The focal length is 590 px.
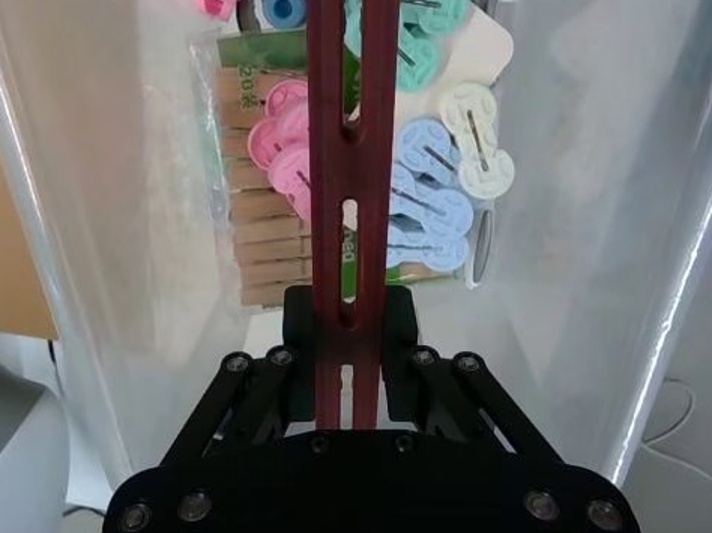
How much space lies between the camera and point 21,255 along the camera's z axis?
457 mm

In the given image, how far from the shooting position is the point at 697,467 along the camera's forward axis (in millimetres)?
1265

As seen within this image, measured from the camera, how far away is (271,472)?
4.63 inches

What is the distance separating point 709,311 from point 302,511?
3.758 feet

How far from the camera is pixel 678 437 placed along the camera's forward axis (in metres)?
1.224

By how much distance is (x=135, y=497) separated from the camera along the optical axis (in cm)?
11.0

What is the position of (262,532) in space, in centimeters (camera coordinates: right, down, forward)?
(-1.7, 4.8, 10.6)

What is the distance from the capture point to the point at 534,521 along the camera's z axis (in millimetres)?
110

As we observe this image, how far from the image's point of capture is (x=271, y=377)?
0.488ft

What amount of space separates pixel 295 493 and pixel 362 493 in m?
0.013

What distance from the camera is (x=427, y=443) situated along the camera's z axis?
0.125 metres

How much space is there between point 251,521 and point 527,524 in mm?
50

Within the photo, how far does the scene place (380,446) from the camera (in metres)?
0.124

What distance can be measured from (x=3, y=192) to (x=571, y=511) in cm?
45.4

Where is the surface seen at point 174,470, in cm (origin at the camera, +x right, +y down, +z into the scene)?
(-3.6, 4.1, 11.6)

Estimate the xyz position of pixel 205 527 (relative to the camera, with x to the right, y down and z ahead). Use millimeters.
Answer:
(-27, 47, 106)
